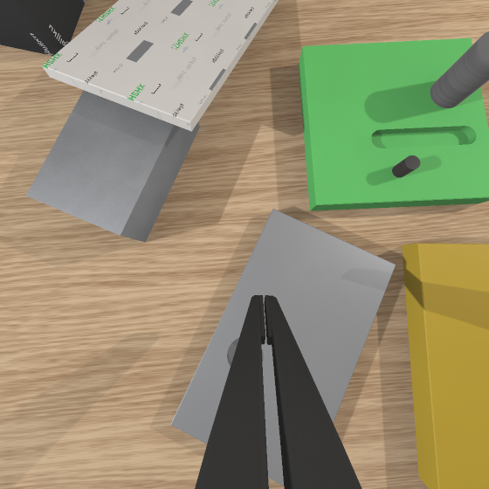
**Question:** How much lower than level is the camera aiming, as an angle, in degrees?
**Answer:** 83

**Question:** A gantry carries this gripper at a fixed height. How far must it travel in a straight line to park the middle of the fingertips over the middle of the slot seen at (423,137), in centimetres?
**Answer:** 16.2

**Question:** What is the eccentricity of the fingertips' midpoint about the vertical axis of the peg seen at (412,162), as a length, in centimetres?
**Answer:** 13.0

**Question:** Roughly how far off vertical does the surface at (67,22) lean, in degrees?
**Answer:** 0

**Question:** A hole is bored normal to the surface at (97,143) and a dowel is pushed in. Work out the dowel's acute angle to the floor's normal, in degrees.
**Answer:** 0

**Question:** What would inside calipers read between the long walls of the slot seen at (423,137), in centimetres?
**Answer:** 1.4

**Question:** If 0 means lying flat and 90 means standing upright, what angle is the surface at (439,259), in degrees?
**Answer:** 0

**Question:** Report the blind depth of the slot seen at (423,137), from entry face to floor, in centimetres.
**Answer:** 0.5

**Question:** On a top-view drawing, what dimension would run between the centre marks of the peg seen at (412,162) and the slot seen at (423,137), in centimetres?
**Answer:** 3.2

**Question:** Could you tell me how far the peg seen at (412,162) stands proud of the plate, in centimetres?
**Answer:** 1.2

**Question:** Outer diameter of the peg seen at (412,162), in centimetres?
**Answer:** 1.0

